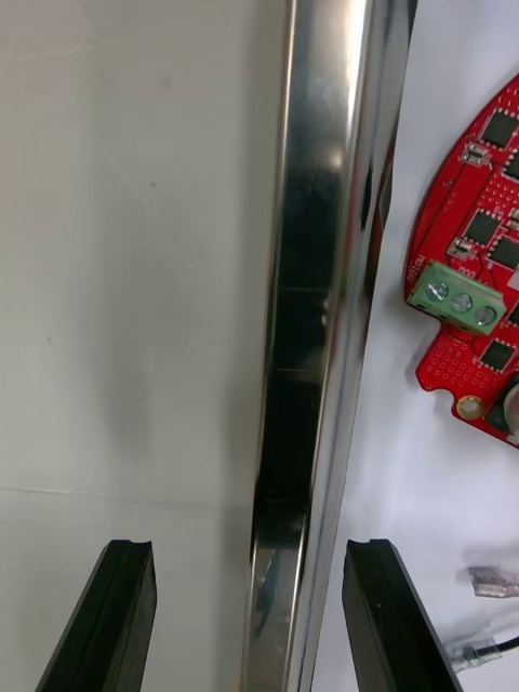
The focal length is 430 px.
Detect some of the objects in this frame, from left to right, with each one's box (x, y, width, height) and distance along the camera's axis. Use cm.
red circuit board: [404, 76, 115, 371]; 8.5 cm
clear wire connector: [447, 638, 55, 35]; 12.7 cm

